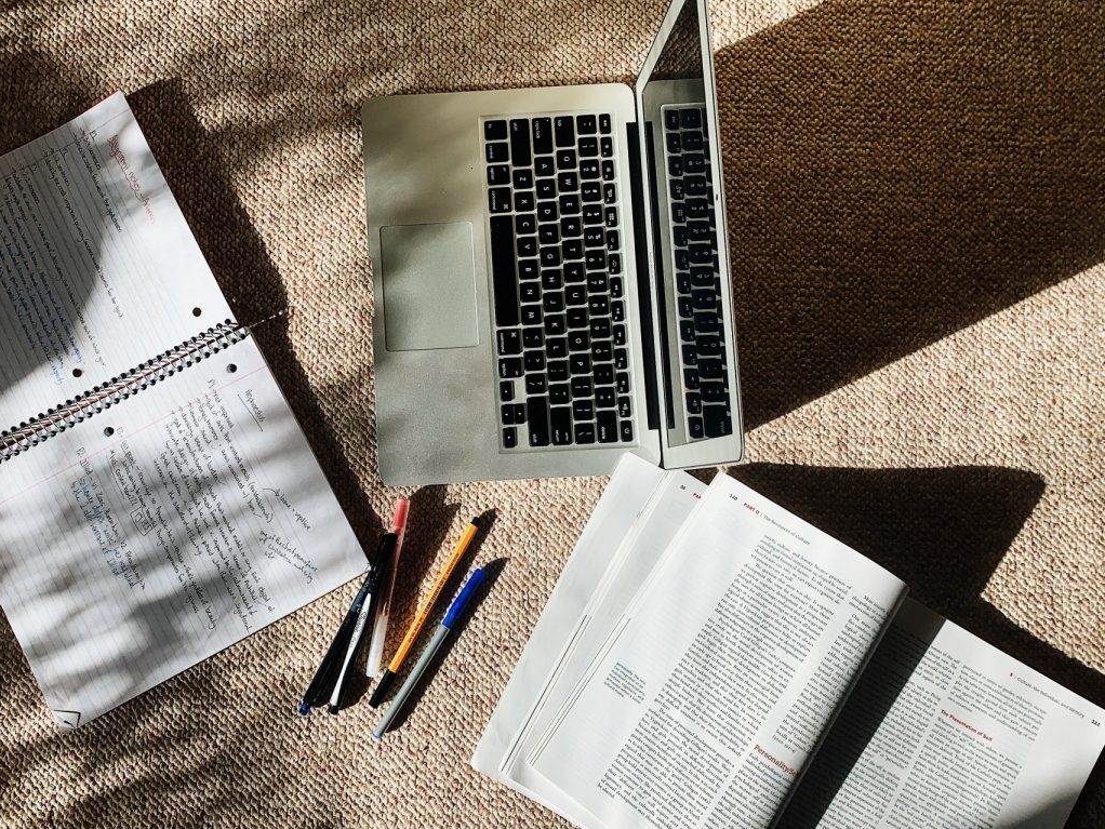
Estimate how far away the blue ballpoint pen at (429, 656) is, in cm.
84.6
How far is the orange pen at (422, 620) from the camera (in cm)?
85.3
